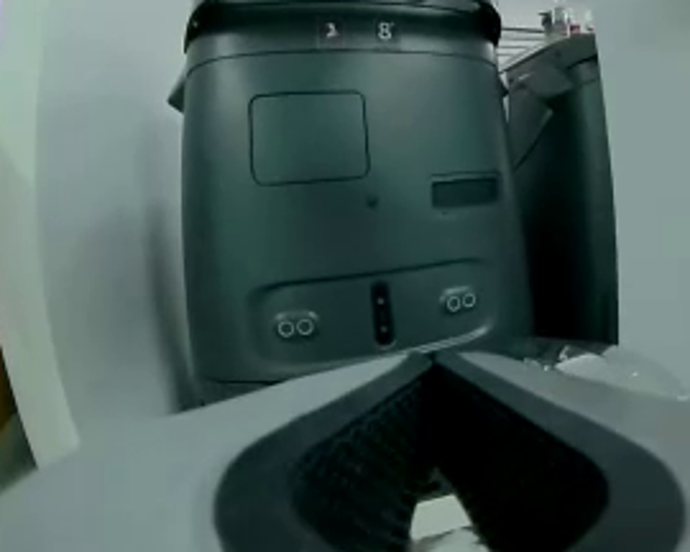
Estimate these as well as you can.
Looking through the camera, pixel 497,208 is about 554 mm away.
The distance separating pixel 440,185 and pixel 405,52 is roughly 203 mm.
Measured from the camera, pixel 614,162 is 457 mm away.
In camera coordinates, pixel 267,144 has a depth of 494 mm.
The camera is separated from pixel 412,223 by 528 mm.
